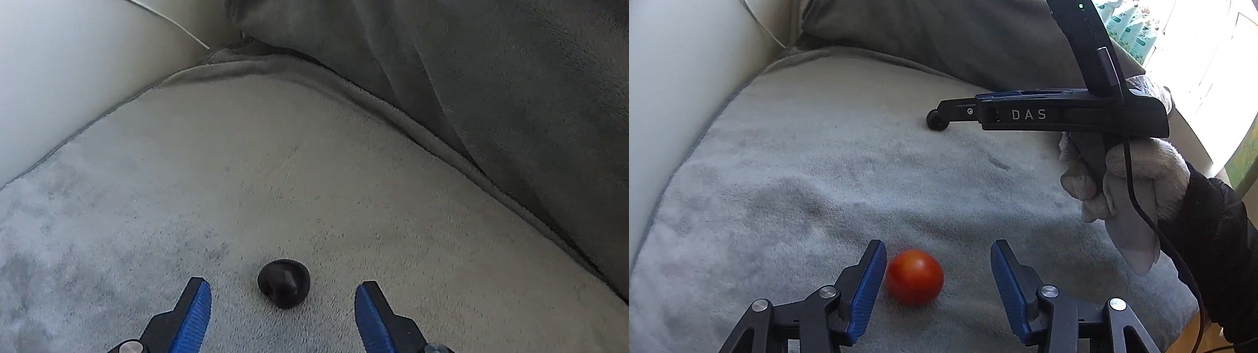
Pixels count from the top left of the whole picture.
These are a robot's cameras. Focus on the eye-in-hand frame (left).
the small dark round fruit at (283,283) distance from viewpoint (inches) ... 6
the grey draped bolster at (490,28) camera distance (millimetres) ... 129
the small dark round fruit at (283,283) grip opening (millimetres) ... 25
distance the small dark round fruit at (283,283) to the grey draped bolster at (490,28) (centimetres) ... 17
